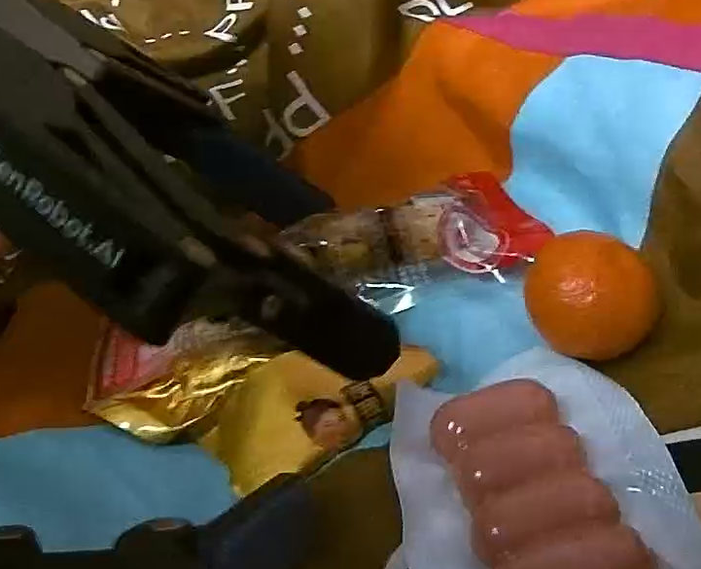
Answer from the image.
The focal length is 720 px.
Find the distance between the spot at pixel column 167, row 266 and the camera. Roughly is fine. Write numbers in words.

Twelve centimetres.

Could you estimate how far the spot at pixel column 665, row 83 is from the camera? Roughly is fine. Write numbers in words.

Twenty centimetres.

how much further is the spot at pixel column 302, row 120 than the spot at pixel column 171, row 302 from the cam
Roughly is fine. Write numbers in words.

Fourteen centimetres.

